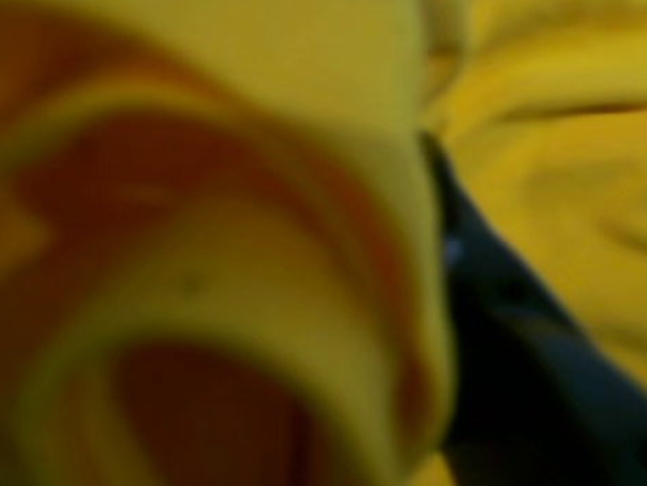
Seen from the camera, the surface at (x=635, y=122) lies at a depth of 8 in.
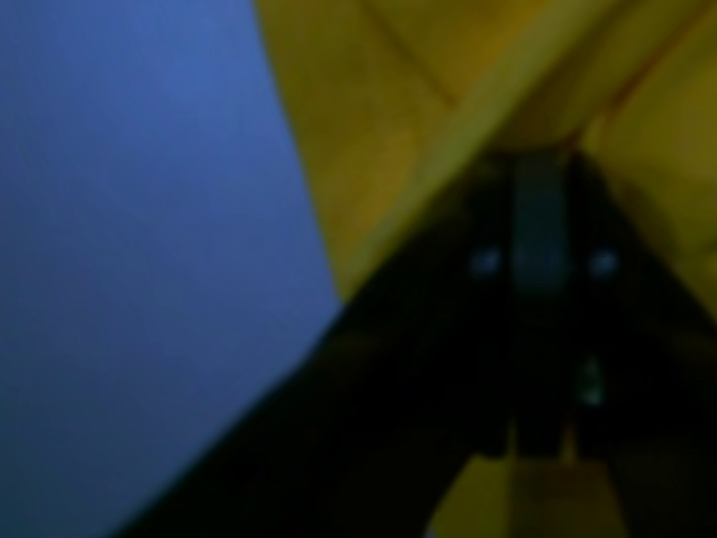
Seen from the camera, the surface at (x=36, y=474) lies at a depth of 8 in.
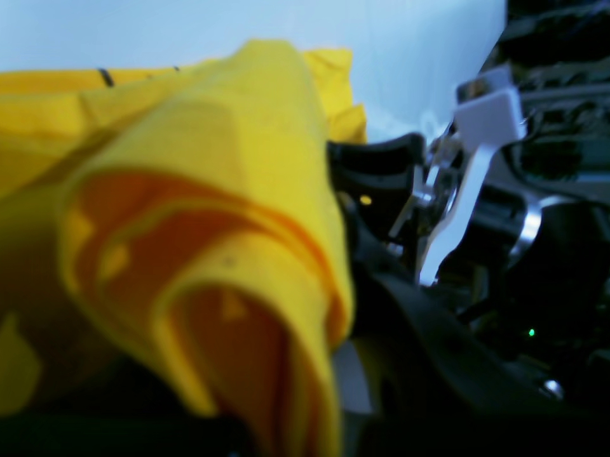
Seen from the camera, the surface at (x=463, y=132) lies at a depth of 7 in.
